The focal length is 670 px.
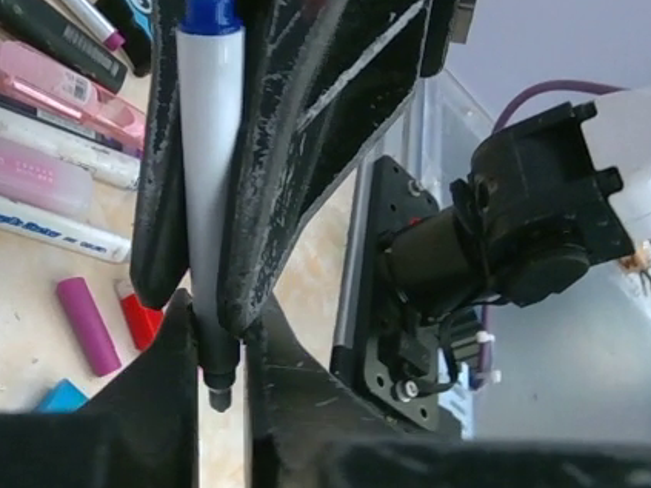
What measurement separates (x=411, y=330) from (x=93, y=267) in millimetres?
219

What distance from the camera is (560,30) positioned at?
65.7cm

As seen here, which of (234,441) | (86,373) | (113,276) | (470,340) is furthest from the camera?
(470,340)

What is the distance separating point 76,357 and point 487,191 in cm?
24.2

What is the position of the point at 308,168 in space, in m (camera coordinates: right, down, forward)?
(-0.004, -0.015, 0.134)

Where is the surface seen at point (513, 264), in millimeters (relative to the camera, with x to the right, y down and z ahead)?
(100, 11, 379)

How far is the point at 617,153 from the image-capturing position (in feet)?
1.162

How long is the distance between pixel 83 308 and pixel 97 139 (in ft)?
0.278

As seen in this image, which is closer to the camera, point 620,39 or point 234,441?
point 234,441

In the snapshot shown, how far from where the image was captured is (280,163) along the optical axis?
0.110 m

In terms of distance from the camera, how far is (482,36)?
67.1cm

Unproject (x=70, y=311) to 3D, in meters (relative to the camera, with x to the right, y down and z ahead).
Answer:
(-0.104, 0.028, 0.261)

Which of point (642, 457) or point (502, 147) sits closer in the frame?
point (642, 457)

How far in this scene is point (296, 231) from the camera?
0.130m

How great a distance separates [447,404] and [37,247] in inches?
11.32

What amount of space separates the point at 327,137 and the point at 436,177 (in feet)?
1.444

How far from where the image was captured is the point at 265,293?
0.124m

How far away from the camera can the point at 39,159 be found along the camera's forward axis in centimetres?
26.4

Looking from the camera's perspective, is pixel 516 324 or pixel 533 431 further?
pixel 516 324

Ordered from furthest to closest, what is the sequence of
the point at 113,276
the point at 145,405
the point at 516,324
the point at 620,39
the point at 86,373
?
the point at 620,39
the point at 516,324
the point at 113,276
the point at 86,373
the point at 145,405

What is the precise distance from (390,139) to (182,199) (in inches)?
17.76

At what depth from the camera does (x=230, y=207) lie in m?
0.110

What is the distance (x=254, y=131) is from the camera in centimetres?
10.6
